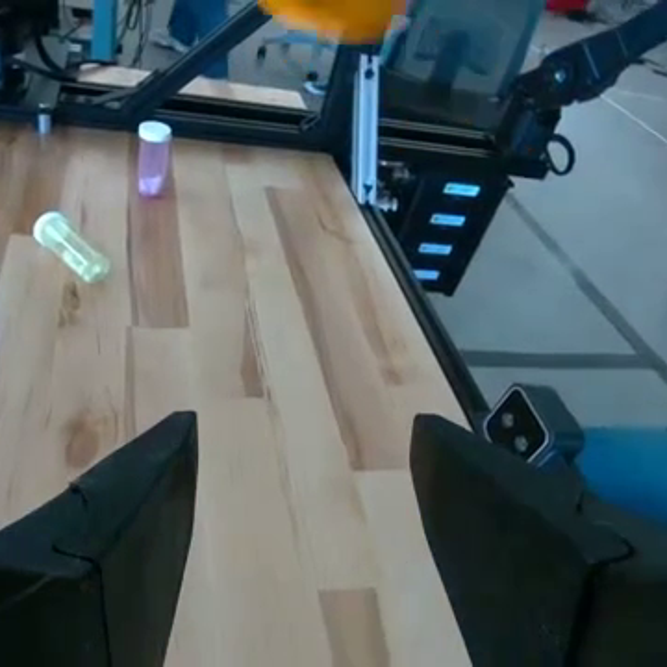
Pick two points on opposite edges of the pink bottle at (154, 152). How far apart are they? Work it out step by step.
Actual size ~ 6.5 cm
Edge pixels: (154, 121), (154, 197)
Size in pixels = 197 - 121 = 76 px
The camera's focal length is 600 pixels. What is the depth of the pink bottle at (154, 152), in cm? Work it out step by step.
Depth = focal length * actual size / size in pixels = 600 * 6.5 / 76 = 51.3 cm
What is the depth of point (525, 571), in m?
0.071
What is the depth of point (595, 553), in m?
0.061
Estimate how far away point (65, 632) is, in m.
0.048
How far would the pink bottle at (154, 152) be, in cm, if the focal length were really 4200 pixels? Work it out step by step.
Depth = focal length * actual size / size in pixels = 4200 * 6.5 / 76 = 359.2 cm
